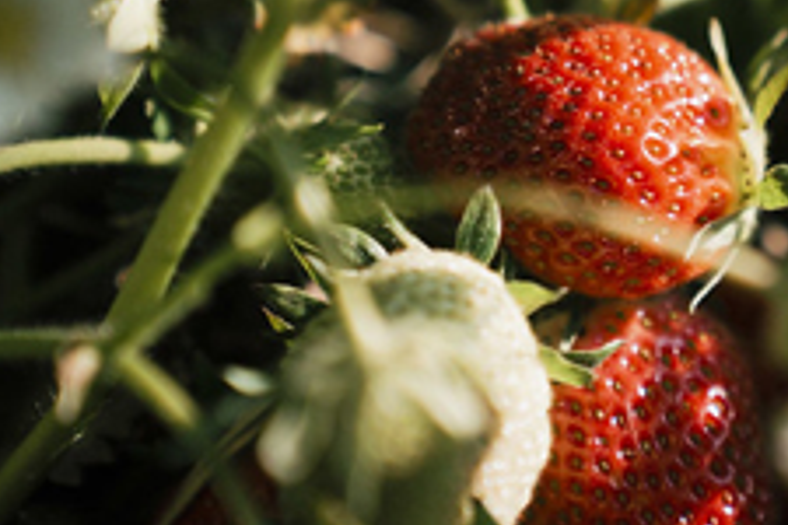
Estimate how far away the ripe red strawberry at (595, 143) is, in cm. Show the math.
Edge pixels: (405, 151), (743, 151)
Real span ≈ 2.8 cm
Span in pixels = 743 - 405 = 338 px
Focal length ≈ 2560 px
Depth = focal length · real span / span in pixels = 2560 · 2.8 / 338 = 21.2 cm
